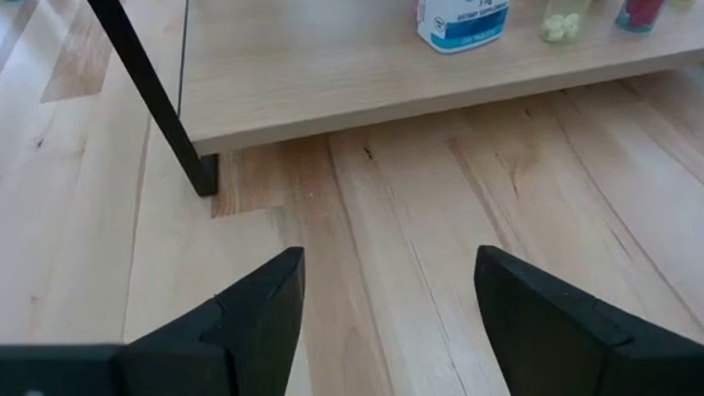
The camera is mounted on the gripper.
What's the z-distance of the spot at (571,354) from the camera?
6.6 cm
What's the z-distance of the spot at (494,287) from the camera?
9.3 cm
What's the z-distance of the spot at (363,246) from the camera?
22.9 cm
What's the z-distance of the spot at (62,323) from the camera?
20.9 cm
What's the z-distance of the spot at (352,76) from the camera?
24.9 cm
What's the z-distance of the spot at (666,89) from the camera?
29.6 cm
